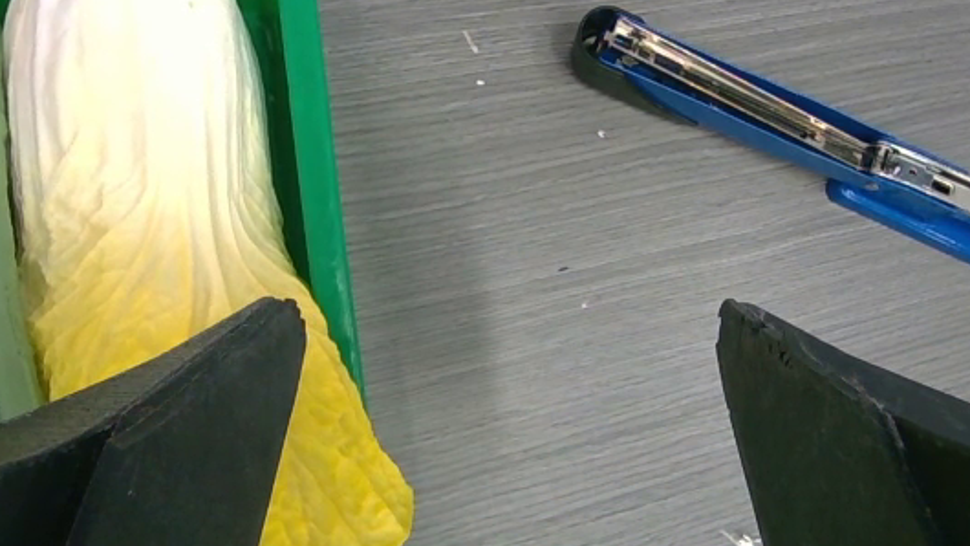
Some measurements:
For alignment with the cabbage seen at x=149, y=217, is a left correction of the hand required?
yes
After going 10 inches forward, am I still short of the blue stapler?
no
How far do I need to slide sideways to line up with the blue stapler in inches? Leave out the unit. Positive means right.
+6.2
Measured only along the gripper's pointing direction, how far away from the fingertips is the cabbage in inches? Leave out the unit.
1.8
